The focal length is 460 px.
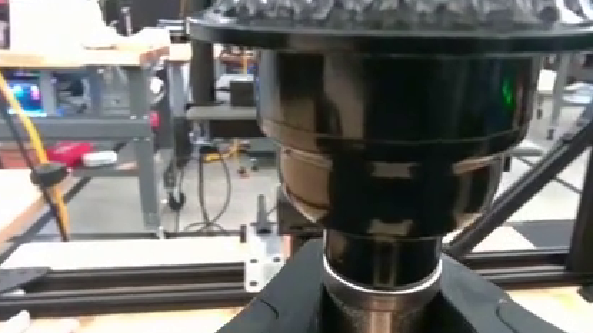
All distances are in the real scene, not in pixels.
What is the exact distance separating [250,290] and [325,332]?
15.27 inches

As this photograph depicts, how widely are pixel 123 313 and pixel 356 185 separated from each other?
0.431 metres

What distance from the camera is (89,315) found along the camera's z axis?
1.426 feet

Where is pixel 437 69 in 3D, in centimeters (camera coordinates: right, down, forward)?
(1.8, -1.2, 5.7)

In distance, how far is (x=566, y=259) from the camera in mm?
510

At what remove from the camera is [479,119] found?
0.060 metres

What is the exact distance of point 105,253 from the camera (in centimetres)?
51.4

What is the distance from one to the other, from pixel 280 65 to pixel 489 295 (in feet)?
0.160

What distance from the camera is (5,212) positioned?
1.890ft

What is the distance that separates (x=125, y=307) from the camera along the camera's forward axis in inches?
17.18

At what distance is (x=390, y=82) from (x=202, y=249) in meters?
0.493

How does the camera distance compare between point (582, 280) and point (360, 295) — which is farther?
point (582, 280)

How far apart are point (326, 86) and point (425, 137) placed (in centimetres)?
1.5

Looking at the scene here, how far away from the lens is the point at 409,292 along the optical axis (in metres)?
0.075

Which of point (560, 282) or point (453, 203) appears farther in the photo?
point (560, 282)

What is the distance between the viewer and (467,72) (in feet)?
0.188

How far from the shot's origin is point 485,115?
6.0cm

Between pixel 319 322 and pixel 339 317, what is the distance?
11 mm

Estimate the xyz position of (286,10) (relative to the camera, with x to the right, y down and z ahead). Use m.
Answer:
(-0.001, -0.020, 0.060)

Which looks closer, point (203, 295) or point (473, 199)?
point (473, 199)

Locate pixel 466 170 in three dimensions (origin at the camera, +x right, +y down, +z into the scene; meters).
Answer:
(0.024, 0.001, 0.065)
